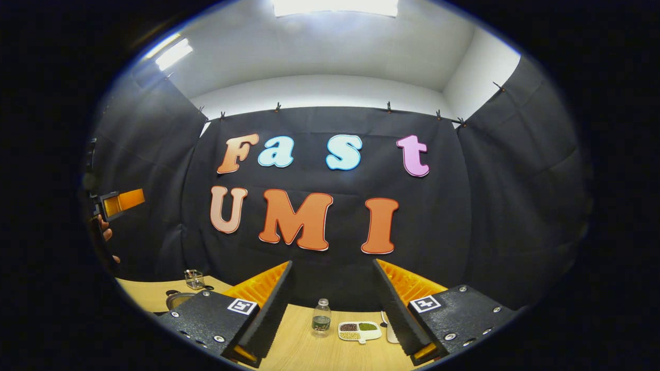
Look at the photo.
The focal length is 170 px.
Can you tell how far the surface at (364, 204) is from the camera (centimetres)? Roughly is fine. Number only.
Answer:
74
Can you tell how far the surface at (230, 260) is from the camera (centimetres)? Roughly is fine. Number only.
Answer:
70
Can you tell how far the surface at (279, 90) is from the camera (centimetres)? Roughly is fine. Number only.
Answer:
169
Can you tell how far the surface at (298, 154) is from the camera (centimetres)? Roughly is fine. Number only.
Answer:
87
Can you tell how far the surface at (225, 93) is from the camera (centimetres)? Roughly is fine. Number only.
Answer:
166
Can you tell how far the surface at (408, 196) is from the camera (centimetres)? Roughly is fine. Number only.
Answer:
74
